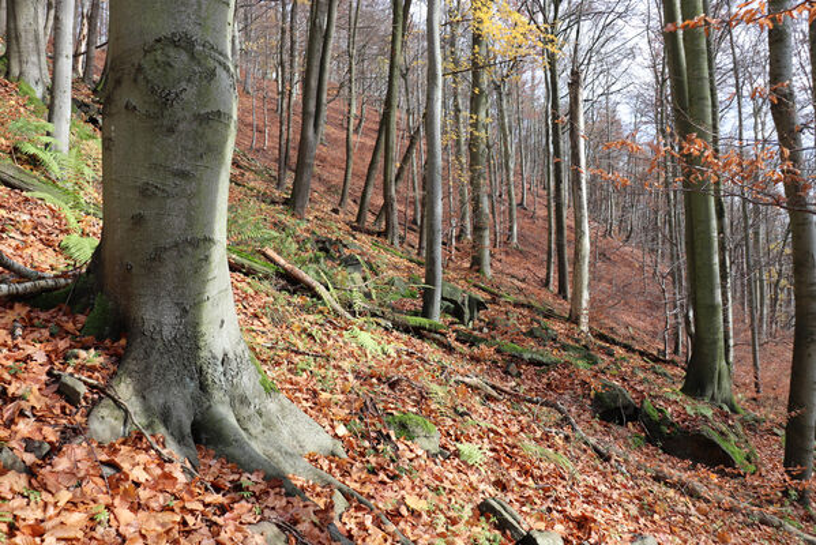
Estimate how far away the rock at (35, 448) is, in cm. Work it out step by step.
Edge pixels: (24, 448), (50, 448)
Real span ≈ 12.1 cm
Span in pixels = 50 - 24 = 26 px
Focal length ≈ 460 px
Distance = focal length * real span / span in pixels = 460 * 12.1 / 26 = 214.1 cm
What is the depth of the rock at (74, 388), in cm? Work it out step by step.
Edge pixels: (58, 383), (85, 397)
Real span ≈ 15.8 cm
Span in pixels = sqrt((85 - 58)^2 + (397 - 383)^2) = 30 px
Distance = focal length * real span / span in pixels = 460 * 15.8 / 30 = 242.3 cm
